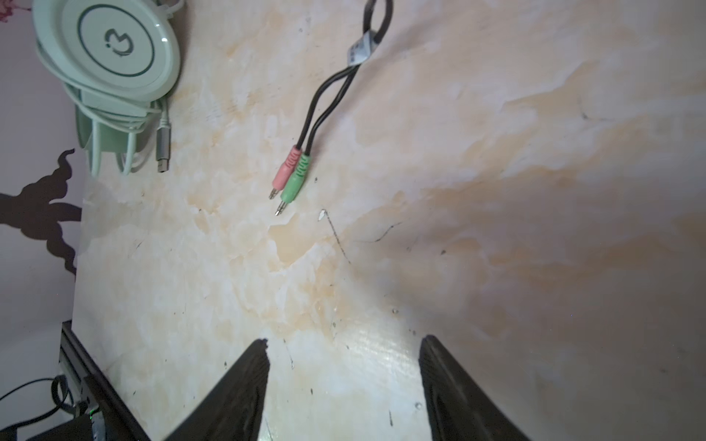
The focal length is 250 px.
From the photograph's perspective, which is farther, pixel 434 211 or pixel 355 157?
pixel 355 157

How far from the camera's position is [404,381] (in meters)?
0.118

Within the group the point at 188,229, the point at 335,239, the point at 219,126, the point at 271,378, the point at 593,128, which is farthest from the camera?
the point at 188,229

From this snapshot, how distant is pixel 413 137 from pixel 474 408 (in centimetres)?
10.0

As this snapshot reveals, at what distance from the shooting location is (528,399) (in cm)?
9.2

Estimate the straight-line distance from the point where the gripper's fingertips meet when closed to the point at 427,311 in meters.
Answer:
0.045

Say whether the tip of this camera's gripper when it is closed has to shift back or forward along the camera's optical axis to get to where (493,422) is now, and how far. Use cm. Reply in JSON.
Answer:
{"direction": "back", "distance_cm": 3.7}

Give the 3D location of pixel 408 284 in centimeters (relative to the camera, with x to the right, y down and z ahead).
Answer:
(3.2, 3.4, 12.0)

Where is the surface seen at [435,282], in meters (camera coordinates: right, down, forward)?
(0.042, 0.031, 0.113)

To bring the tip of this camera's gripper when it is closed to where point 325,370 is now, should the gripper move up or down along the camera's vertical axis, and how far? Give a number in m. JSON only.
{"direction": "down", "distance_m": 0.037}

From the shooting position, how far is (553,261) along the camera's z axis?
0.091m

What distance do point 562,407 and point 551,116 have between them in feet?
0.322

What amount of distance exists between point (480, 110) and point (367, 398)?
0.141 m

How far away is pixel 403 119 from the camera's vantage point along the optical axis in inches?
4.97

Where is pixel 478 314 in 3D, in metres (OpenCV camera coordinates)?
(0.056, 0.041, 0.103)

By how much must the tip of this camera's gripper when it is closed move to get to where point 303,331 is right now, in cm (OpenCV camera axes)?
(-2.3, 2.1, 6.0)

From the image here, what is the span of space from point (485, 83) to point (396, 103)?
0.040m

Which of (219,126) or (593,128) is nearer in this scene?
(593,128)

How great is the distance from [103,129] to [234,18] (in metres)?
0.168

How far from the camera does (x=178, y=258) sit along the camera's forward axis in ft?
0.814

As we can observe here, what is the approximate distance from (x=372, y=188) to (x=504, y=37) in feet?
0.271

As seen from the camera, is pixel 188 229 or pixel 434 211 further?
pixel 188 229

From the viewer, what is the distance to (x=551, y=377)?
8.9cm

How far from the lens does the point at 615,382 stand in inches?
3.17

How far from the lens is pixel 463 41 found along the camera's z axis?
112mm

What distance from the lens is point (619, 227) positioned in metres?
0.082

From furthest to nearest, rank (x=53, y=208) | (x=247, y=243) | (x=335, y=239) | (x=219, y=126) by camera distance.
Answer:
(x=53, y=208)
(x=219, y=126)
(x=247, y=243)
(x=335, y=239)
